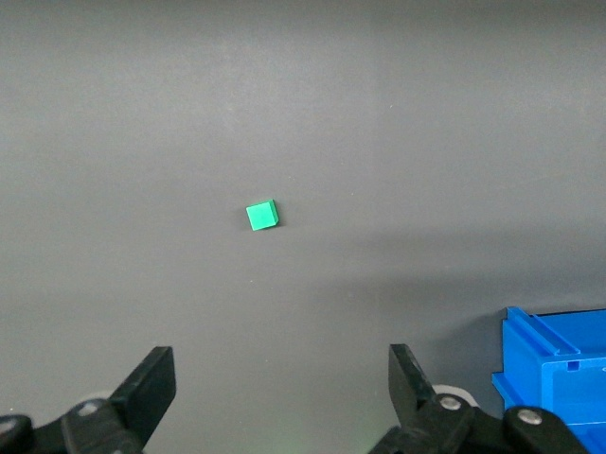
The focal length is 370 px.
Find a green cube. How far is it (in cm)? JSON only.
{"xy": [261, 213], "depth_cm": 53.3}
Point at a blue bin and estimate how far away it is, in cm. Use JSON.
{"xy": [554, 354], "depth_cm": 45.3}
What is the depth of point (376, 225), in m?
0.558
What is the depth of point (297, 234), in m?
0.569
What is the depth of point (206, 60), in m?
0.519
